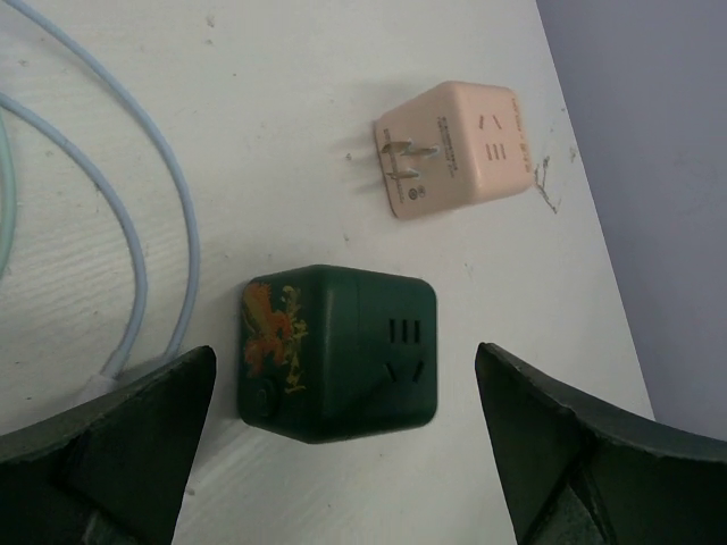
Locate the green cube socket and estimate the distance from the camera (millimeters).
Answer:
(341, 352), 135 millimeters

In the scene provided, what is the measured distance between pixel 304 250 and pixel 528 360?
0.197 m

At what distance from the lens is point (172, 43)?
6.60 inches

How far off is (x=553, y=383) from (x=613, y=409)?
17 millimetres

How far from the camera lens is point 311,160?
20.6 cm

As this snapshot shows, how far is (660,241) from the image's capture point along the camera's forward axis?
0.452 metres

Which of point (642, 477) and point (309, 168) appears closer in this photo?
point (642, 477)

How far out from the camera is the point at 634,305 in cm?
49.4

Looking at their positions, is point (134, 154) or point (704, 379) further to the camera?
point (704, 379)

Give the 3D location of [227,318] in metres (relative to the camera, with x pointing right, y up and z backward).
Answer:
(-0.056, -0.016, -0.172)

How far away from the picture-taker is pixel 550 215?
35.9 centimetres

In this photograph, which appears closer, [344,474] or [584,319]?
[344,474]

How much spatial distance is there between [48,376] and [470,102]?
0.622 feet

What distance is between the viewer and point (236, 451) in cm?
16.9

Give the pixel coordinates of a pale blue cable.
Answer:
[131, 228]

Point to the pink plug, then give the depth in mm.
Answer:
[456,148], 196 mm

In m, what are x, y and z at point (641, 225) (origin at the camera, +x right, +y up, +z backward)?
(0.282, 0.053, -0.458)

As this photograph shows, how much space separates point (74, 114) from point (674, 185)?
483mm

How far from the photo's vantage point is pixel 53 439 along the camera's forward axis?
7.7 centimetres

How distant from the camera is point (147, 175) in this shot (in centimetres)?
15.7
